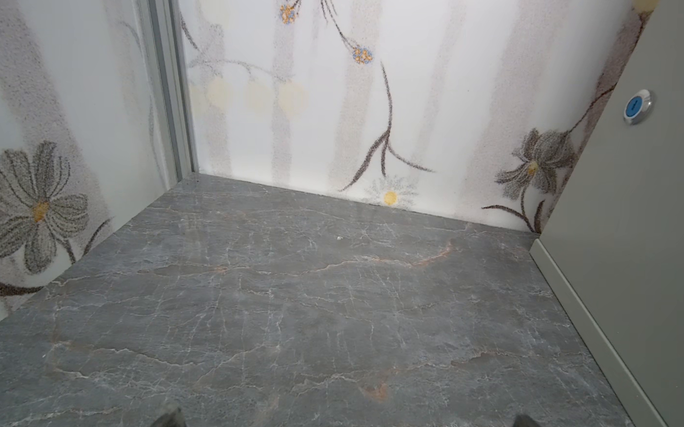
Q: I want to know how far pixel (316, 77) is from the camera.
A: 0.445 m
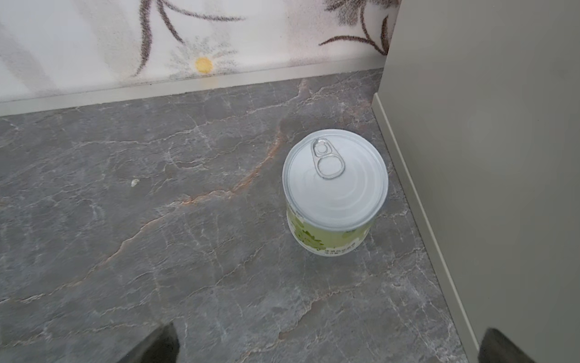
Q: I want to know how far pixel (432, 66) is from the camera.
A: 0.192 m
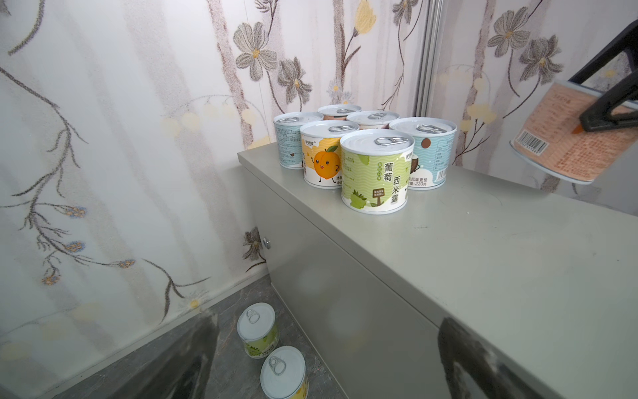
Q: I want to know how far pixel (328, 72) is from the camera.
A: 0.595 m
